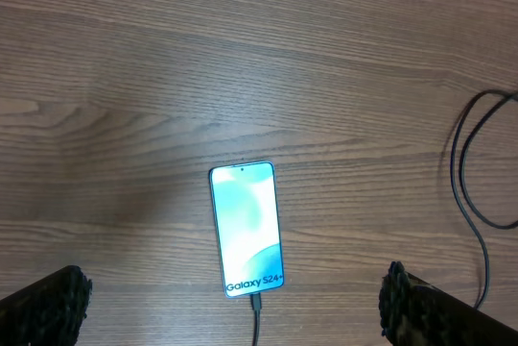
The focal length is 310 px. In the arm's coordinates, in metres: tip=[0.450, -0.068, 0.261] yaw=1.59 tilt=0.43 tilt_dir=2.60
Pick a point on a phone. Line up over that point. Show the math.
Phone: pixel (243, 187)
Where the gripper would land: (180, 181)
Offset right in the image ≈ 0.070 m
Offset up in the image ≈ -0.008 m
Image right, in the arm's axes = (cos(yaw), sin(yaw)) = (cos(1.59), sin(1.59)) = (-0.019, 1.000)
Image up, in the arm's axes = (-sin(yaw), cos(yaw)) = (-1.000, -0.019)
Move = offset right * image right + offset up * image up = 0.070 * (-0.019, 1.000) + (-0.008) * (-1.000, -0.019) = (0.007, 0.070) m
Target = tip + move = (0.450, -0.068) + (0.007, 0.070) = (0.457, 0.002) m
Length of the move = sqrt(0.007^2 + 0.070^2) = 0.070 m
Lined up to begin with (within 0.02 m)? 0.070 >= 0.02, so no
